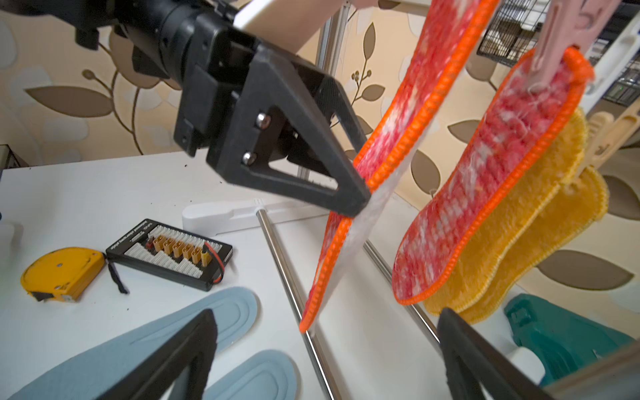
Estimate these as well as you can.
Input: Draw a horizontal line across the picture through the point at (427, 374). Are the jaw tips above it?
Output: yes
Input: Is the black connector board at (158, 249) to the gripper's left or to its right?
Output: left
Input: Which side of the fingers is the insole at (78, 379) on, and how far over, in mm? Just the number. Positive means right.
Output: -238
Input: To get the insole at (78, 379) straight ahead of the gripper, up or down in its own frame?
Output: down
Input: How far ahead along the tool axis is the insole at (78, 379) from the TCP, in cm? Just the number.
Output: 5.5
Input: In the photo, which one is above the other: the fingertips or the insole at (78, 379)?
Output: the fingertips
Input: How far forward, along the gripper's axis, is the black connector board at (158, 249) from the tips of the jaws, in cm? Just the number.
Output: 19.1
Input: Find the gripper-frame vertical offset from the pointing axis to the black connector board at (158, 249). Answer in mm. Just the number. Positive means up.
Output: -119
